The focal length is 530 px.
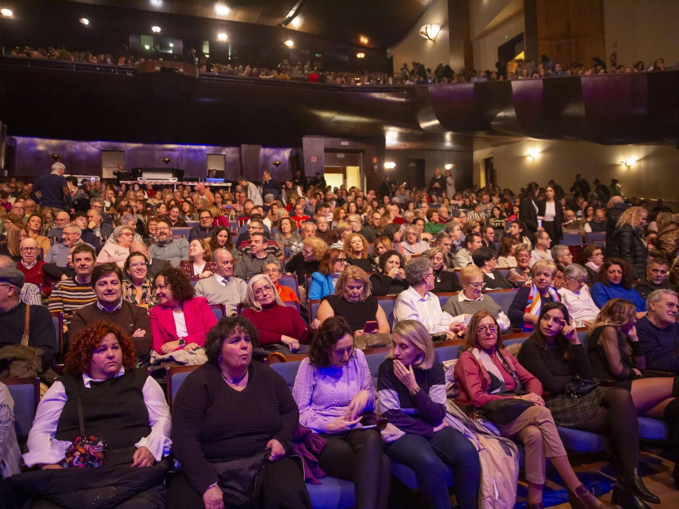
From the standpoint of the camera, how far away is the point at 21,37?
12576 millimetres

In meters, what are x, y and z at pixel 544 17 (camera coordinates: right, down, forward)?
(4.65, -5.38, 12.10)

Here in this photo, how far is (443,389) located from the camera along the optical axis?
2235 mm

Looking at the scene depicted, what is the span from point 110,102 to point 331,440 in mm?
11580

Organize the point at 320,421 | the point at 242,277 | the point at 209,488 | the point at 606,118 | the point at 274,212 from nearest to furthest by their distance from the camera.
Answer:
the point at 209,488, the point at 320,421, the point at 242,277, the point at 274,212, the point at 606,118

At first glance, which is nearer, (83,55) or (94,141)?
(83,55)

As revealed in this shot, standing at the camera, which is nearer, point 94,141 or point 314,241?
point 314,241

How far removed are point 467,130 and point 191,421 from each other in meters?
11.9

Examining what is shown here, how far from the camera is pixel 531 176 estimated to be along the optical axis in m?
14.7

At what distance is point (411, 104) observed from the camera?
1314cm

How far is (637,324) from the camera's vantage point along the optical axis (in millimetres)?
2858

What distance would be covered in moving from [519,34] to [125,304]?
13.2 metres

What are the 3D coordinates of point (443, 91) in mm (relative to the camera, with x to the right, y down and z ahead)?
(2428, -3791, 12405)

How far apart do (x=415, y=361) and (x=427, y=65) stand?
14.8 meters

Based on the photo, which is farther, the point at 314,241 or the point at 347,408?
the point at 314,241

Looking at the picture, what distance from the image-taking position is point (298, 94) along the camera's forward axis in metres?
12.7

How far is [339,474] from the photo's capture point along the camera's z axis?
2.01 m

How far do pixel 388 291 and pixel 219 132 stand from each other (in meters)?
10.7

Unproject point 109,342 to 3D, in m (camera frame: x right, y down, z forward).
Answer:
(-0.85, 0.33, 1.96)

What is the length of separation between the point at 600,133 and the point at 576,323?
28.3 feet

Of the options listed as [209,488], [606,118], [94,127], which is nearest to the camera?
[209,488]

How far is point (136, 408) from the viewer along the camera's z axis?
1.95 m

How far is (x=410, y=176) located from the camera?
56.1 ft
